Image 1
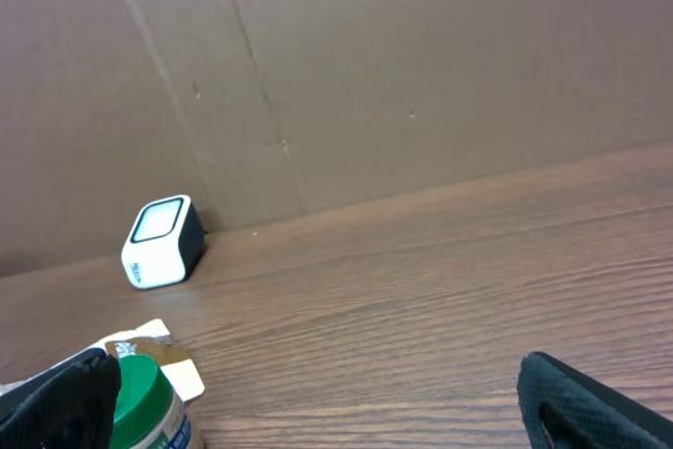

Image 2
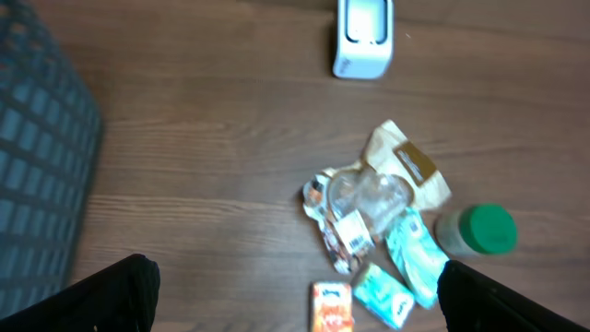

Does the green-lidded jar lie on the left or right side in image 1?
left
